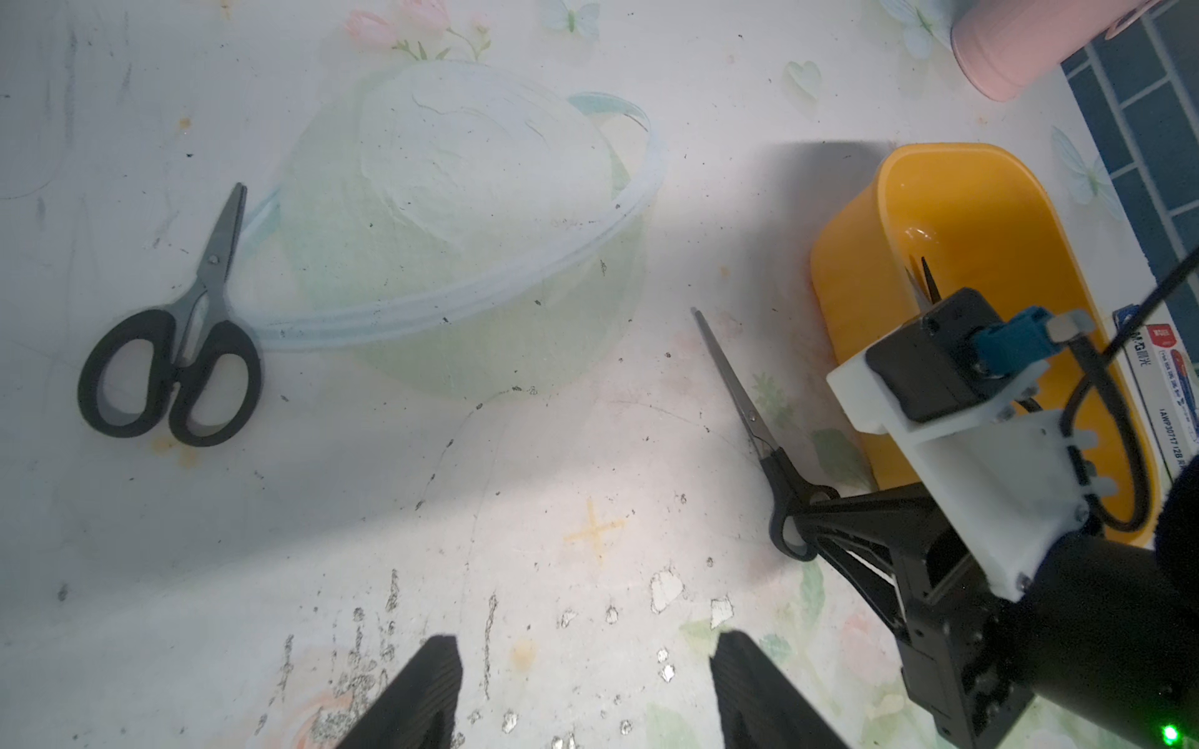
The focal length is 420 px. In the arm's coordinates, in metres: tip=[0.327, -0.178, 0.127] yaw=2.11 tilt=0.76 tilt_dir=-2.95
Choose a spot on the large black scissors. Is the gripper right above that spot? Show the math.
Large black scissors: at (160, 326)
Spot straight below the gripper: (514, 568)
Error right in the picture ≈ -0.153 m
Error up in the picture ≈ 0.097 m
Picture right, in the arm's axes = (cos(yaw), sin(yaw)) = (cos(2.11), sin(2.11)) = (-0.513, 0.858)
Picture up, in the arm's axes = (-sin(yaw), cos(yaw)) = (-0.858, -0.513)
Move = error right × picture right + error up × picture up = -0.153 × (-0.513, 0.858) + 0.097 × (-0.858, -0.513) = (-0.005, -0.181) m
Goal = tip + move = (0.327, -0.178) + (-0.005, -0.181) = (0.322, -0.359) m
Distance to move = √((-0.005)² + (-0.181)²) = 0.181 m
Lined up (within 0.02 m)? 0.181 ≥ 0.02, so no
